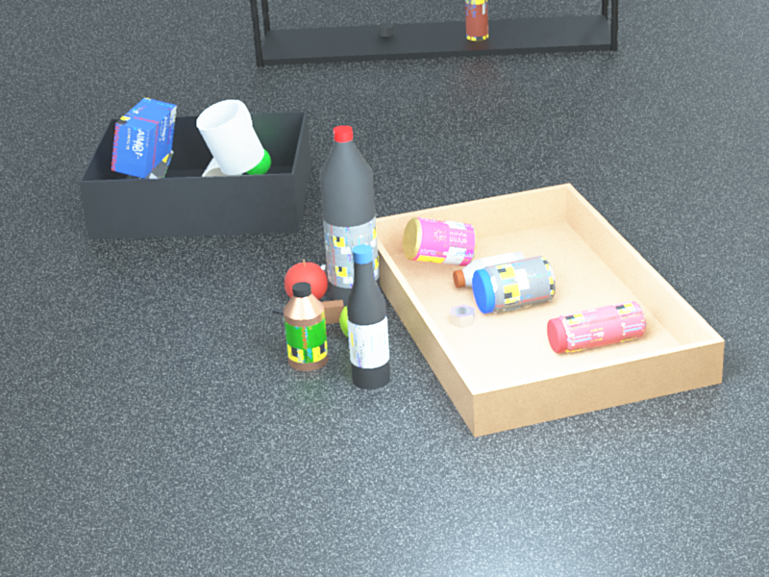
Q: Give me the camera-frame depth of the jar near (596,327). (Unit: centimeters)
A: 237 cm.
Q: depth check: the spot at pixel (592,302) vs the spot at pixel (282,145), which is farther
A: The spot at pixel (282,145).
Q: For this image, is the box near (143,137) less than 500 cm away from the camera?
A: Yes.
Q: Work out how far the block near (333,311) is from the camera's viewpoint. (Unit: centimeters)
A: 252 cm.
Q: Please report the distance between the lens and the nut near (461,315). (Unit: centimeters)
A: 248 cm.
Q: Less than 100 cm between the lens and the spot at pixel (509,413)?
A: No.
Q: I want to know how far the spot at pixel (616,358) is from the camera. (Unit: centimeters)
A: 238 cm.
